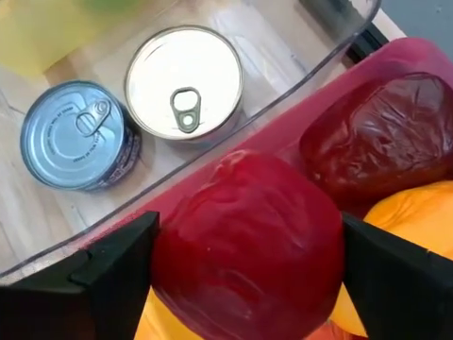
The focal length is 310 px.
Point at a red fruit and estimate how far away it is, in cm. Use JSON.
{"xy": [248, 264], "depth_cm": 7.7}
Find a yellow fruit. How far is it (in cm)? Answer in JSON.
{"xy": [449, 215], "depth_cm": 14.2}
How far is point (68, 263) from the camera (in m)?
0.066
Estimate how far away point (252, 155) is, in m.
0.095
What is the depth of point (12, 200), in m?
0.270
